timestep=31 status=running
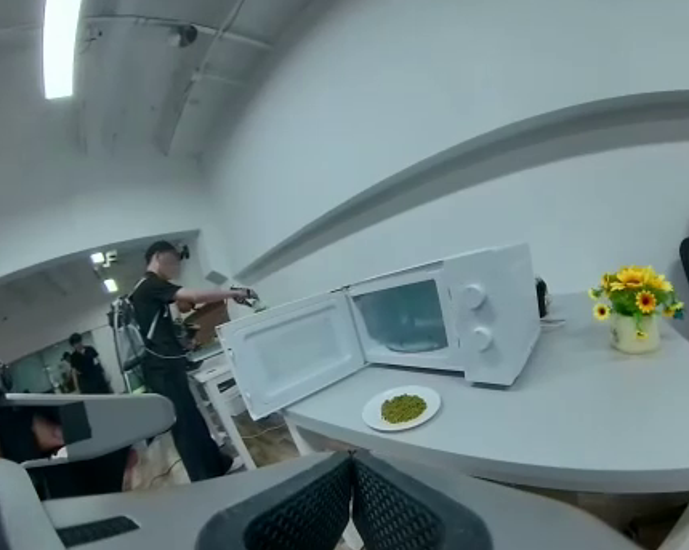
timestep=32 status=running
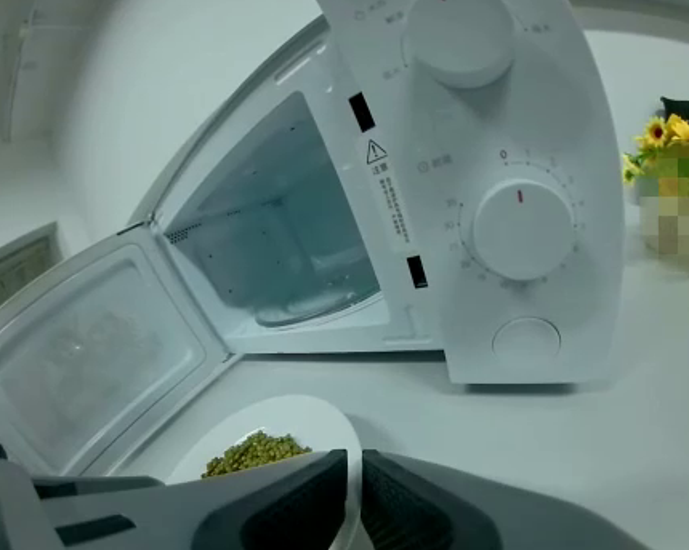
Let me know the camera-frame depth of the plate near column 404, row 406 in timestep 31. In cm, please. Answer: About 40.5 cm.
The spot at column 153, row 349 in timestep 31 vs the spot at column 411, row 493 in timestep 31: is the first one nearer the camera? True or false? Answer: false
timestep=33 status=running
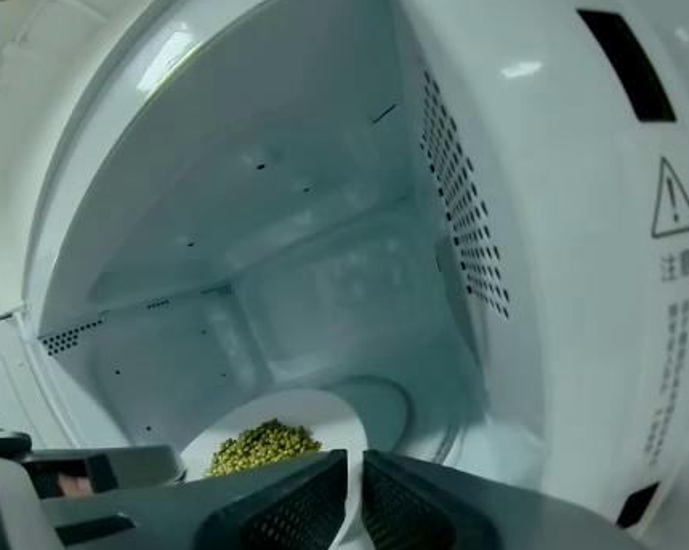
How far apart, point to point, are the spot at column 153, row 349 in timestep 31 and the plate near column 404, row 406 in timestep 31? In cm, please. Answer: Roughly 152.8 cm in a straight line.
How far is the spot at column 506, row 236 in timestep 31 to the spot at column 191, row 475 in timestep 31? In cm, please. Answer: About 241.2 cm.
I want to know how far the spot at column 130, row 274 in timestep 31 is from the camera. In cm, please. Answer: Approximately 271.8 cm.
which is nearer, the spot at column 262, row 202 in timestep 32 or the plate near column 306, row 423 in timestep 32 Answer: The closer one is the plate near column 306, row 423 in timestep 32.
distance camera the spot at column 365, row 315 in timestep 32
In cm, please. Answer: Around 22.1 cm.
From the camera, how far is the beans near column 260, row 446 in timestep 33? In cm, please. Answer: Approximately 12.5 cm.
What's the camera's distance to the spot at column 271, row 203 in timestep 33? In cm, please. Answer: 20.3 cm.
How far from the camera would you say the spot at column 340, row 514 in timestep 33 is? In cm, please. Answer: Maybe 7.6 cm.
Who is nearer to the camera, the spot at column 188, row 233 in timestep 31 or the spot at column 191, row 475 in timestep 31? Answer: Looks like the spot at column 191, row 475 in timestep 31.
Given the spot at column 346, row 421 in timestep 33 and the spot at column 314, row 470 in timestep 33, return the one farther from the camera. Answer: It would be the spot at column 346, row 421 in timestep 33.
